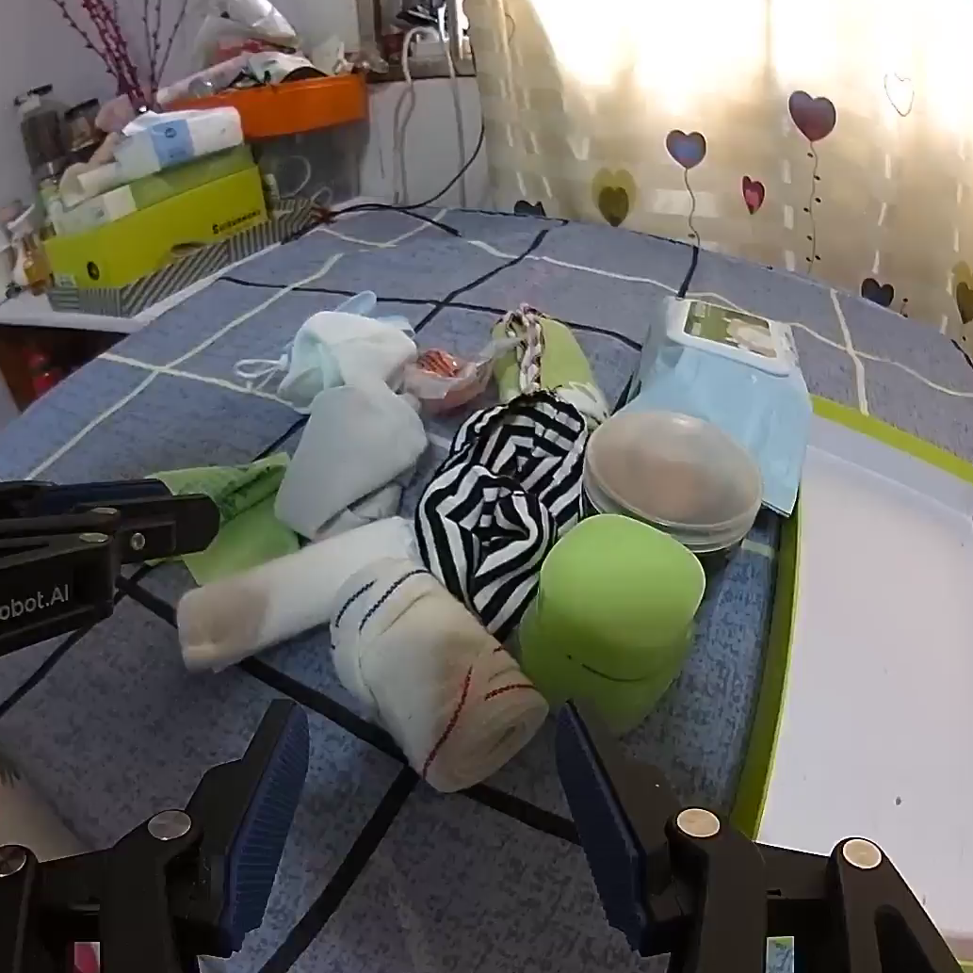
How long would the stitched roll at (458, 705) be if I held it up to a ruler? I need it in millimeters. 79 millimeters
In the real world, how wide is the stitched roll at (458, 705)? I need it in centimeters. 4.4 centimeters
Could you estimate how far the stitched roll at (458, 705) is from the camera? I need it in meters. 0.159 meters
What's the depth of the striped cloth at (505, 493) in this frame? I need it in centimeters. 22.7 centimeters
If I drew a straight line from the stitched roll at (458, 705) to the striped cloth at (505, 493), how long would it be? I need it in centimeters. 9.8 centimeters
